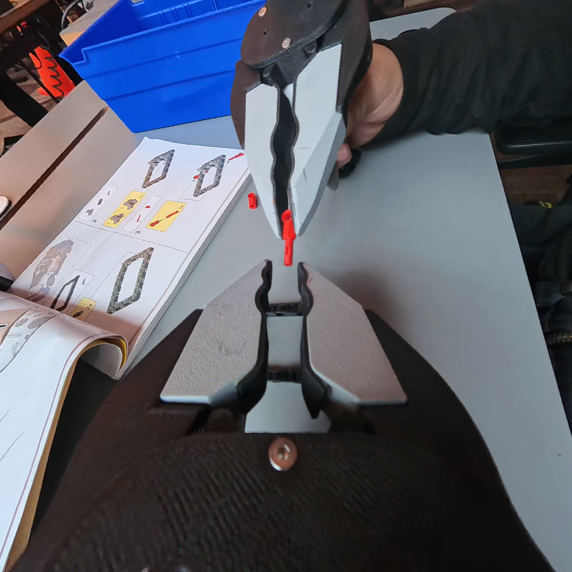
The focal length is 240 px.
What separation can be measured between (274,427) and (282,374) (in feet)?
0.11

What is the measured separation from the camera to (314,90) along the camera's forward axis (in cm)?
13.1

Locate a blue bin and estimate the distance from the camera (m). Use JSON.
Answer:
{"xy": [161, 62], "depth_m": 0.288}

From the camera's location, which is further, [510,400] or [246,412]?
[510,400]

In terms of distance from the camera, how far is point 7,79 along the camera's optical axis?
4.901ft

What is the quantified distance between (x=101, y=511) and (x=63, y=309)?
25.7 centimetres

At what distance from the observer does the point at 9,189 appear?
1.229 feet

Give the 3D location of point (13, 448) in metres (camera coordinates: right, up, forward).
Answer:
(-0.167, -0.099, 0.147)

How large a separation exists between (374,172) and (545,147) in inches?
7.96

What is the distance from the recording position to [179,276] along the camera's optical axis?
0.22 metres

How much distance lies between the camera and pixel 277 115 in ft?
0.47

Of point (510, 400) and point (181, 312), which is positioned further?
point (181, 312)

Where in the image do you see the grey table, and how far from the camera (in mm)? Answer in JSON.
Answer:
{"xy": [402, 247], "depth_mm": 194}

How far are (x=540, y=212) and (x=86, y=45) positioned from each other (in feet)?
2.04

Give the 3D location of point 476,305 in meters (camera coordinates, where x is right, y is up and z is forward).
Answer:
(0.129, -0.013, 0.163)

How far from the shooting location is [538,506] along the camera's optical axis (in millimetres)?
116

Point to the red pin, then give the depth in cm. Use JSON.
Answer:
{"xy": [288, 244], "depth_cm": 13.4}

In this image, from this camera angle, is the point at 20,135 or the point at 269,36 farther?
the point at 20,135

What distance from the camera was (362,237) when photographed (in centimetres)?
20.6

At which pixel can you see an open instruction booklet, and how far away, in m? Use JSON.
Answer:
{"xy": [124, 232], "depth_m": 0.262}

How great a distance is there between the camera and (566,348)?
143 mm
